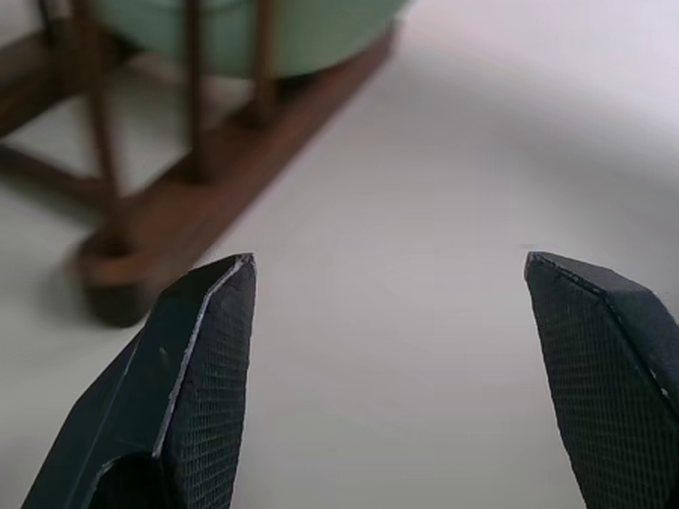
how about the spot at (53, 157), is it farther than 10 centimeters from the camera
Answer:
Yes.
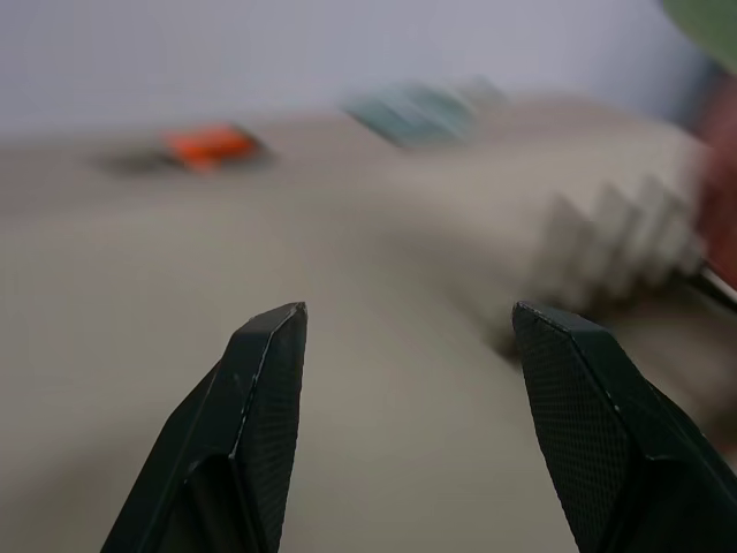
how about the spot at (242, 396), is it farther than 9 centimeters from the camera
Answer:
No.
